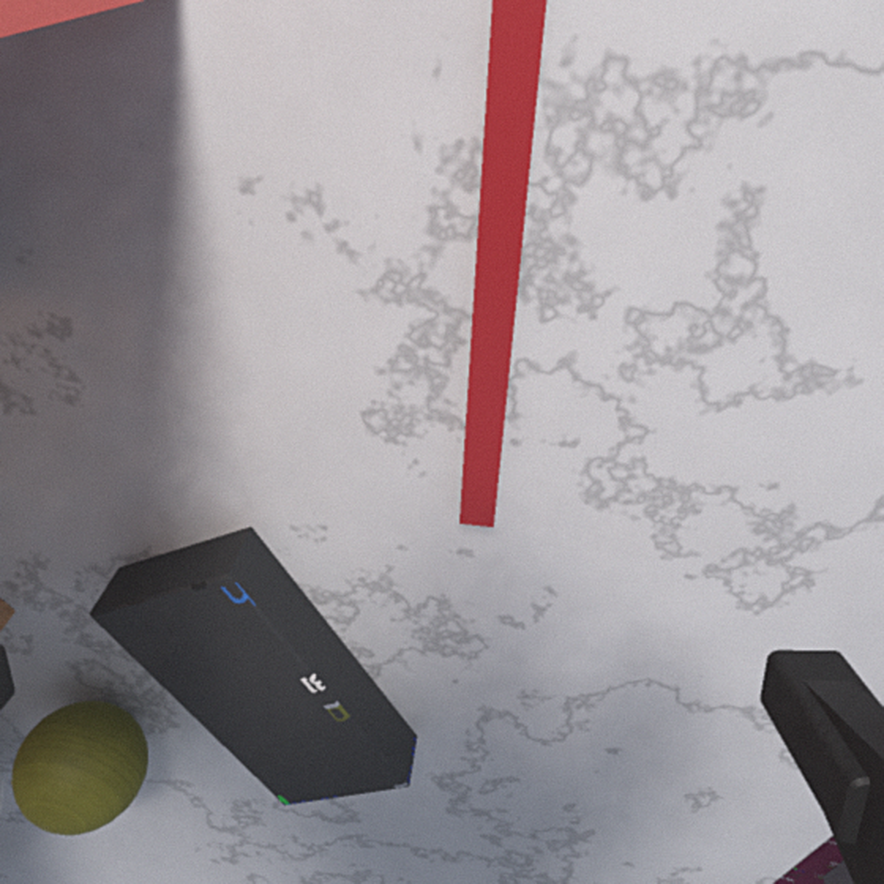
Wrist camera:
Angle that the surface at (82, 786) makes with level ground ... 51°
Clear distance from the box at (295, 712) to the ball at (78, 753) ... 3.5 cm
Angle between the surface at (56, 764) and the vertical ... 28°
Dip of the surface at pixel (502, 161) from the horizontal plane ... 0°
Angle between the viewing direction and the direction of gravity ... 37°
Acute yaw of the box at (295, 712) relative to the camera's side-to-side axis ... 64°
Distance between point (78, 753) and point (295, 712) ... 7.7 cm
